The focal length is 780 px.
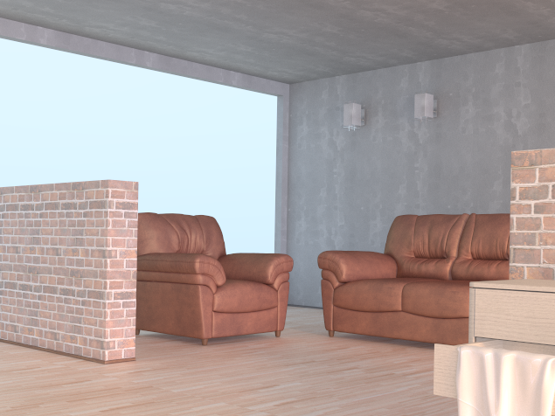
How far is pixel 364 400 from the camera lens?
3498 mm

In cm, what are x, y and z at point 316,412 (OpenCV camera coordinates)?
(17, 87, 324)

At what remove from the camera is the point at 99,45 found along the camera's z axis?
23.2 feet

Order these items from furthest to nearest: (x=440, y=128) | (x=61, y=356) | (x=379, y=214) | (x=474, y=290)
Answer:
1. (x=379, y=214)
2. (x=440, y=128)
3. (x=61, y=356)
4. (x=474, y=290)

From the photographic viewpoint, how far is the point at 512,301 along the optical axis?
2166 mm

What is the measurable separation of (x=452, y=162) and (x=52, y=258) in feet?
12.5

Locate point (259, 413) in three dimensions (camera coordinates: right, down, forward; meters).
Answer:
(-0.08, 0.86, 3.23)

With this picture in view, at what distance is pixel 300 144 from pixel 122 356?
175 inches

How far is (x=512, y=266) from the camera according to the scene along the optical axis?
267 centimetres

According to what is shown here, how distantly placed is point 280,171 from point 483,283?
6.47 m

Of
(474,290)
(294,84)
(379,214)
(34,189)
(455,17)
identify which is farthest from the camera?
(294,84)

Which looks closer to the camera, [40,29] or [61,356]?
[61,356]

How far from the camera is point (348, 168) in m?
8.05

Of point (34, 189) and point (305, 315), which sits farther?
point (305, 315)

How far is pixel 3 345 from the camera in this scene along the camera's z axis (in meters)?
5.22

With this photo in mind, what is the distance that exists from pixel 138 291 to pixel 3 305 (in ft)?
2.99

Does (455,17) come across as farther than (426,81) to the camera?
No

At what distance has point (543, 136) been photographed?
6.49m

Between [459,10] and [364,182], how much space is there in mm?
2496

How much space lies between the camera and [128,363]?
14.9 feet

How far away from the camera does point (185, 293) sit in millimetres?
5338

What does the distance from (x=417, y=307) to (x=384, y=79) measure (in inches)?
126

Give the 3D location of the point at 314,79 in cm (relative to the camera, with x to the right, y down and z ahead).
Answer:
(40, -139, 845)
